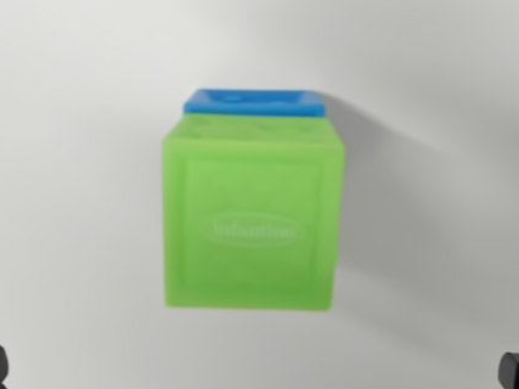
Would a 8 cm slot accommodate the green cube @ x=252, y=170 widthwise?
yes
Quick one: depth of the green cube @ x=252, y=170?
7.2 in or so.
